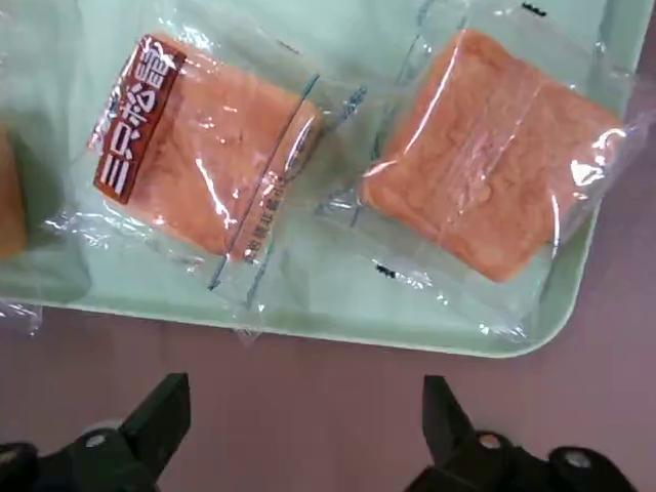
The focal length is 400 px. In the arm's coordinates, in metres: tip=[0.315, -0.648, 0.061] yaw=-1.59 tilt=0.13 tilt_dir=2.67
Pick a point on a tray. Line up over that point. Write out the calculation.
Tray: at (128, 282)
Spot straight below the gripper: (321, 322)
Error right in the image ~ -0.107 m
Error up in the image ~ 0.019 m
Image right, in the arm's axes = (cos(yaw), sin(yaw)) = (cos(-1.59), sin(-1.59)) = (-0.019, -1.000)
Image up, in the arm's axes = (-sin(yaw), cos(yaw)) = (1.000, -0.019)
Move = error right * image right + error up * image up = -0.107 * (-0.019, -1.000) + 0.019 * (1.000, -0.019) = (0.021, 0.107) m
New position = tip + move = (0.315, -0.648) + (0.021, 0.107) = (0.336, -0.541) m
Distance to move = sqrt(0.021**2 + 0.107**2) = 0.109 m
Lined up before the move (within 0.02 m)? 0.109 >= 0.02, so no
